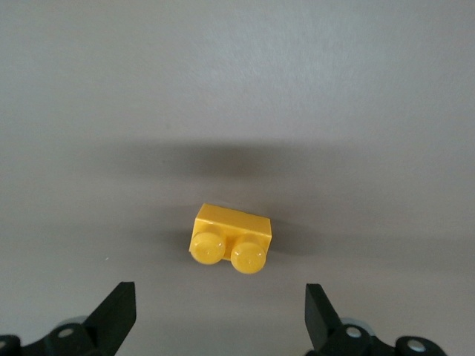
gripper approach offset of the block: 6.5 cm
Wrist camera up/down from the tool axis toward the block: Up
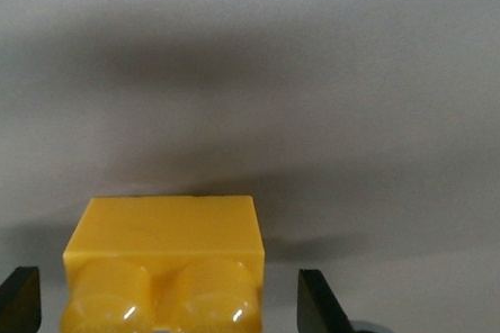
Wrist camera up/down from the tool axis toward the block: Up
